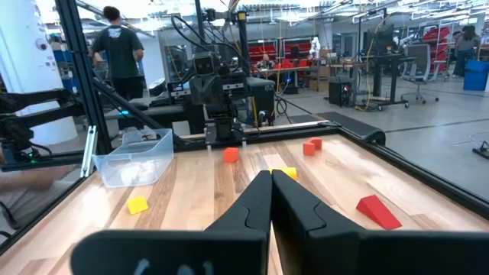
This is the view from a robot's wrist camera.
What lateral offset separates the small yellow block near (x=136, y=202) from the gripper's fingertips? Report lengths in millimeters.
Left 221mm
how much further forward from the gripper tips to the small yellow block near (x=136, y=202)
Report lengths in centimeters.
Roughly 29.8cm
